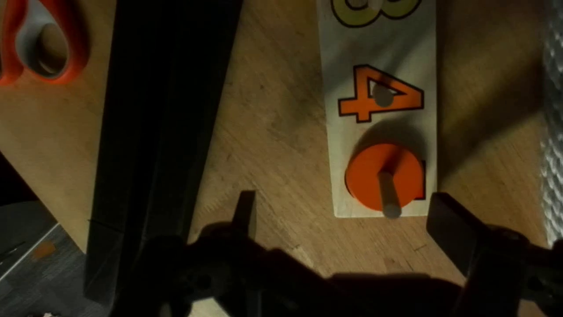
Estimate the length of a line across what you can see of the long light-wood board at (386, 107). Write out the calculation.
True span ≈ 5.5 cm
Endpoints: (325, 108), (436, 107)
Span in pixels = √((436 - 325)² + (108 - 107)²) = 111 px
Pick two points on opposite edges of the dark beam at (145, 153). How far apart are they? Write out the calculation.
True span ≈ 6.9 cm
Endpoints: (99, 148), (205, 161)
Span in pixels = √((205 - 99)² + (161 - 148)²) = 107 px
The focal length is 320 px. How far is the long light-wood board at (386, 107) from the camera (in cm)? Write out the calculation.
Depth = focal length × true span / span in pixels = 320 × 5.5 / 111 = 15.9 cm
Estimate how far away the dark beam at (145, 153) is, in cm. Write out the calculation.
Depth = focal length × true span / span in pixels = 320 × 6.9 / 107 = 20.6 cm
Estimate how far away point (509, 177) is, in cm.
16.6
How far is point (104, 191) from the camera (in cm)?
21.1
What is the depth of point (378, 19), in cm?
15.6
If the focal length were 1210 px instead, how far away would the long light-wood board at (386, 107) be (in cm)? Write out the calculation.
Depth = focal length × true span / span in pixels = 1210 × 5.5 / 111 = 60.0 cm
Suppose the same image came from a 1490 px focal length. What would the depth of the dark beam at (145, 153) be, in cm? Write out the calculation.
Depth = focal length × true span / span in pixels = 1490 × 6.9 / 107 = 96.1 cm
